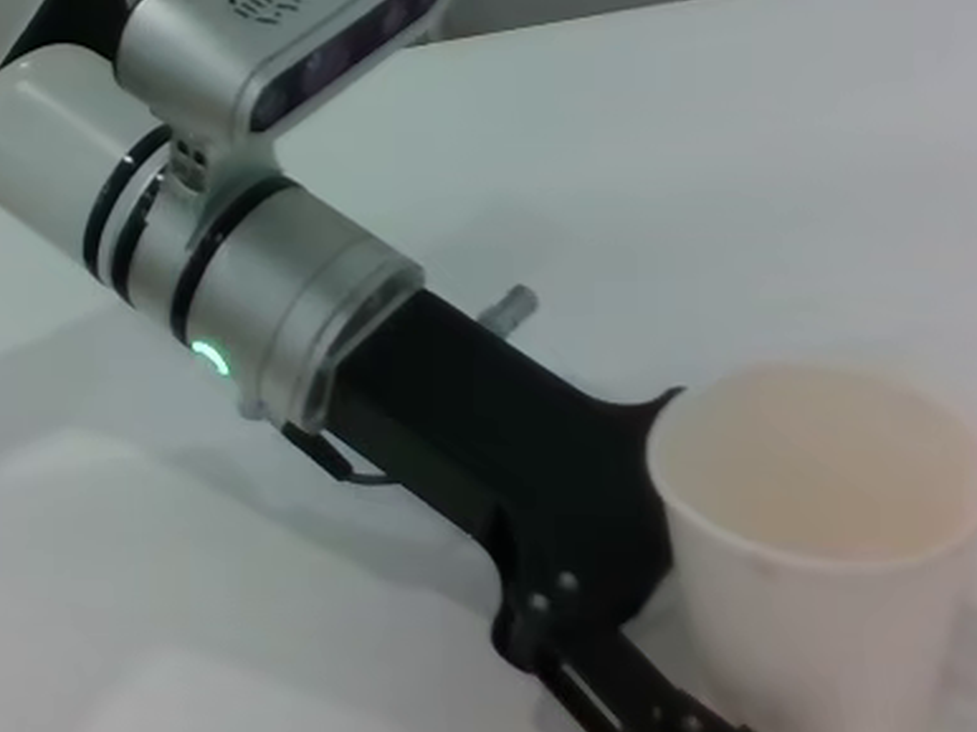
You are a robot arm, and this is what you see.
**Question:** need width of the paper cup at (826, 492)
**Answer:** 6.3 centimetres

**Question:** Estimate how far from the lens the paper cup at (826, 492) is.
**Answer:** 37.3 centimetres

